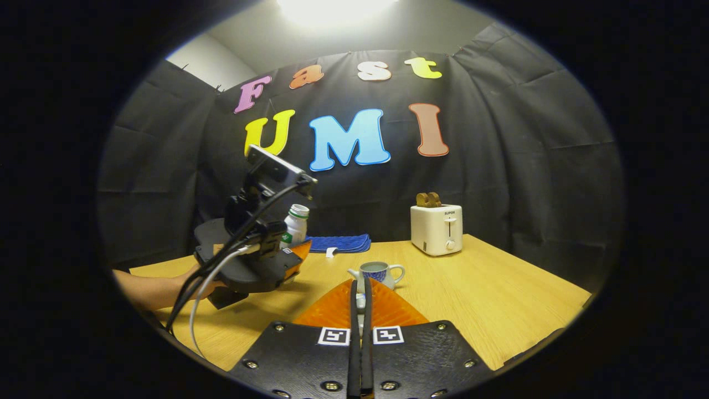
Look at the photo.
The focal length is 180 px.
- What's the 3D distance the point at (386, 155) to the point at (431, 299)?
- About 625 millimetres.
- Say whether the point at (435, 282) sits closer to the lens than the point at (431, 299) does.
- Nope.
- The point at (489, 144) — depth?
- About 619 millimetres.
- So how far is the point at (277, 136) from the point at (223, 168)?
- About 391 millimetres.
- Please estimate how far the point at (435, 282) lies from the point at (489, 144).
- About 765 millimetres.
- Work out how far the point at (421, 298) is from the camera's viewpoint.
- About 270 millimetres.
- Say the depth of the point at (277, 136).
- About 752 millimetres.
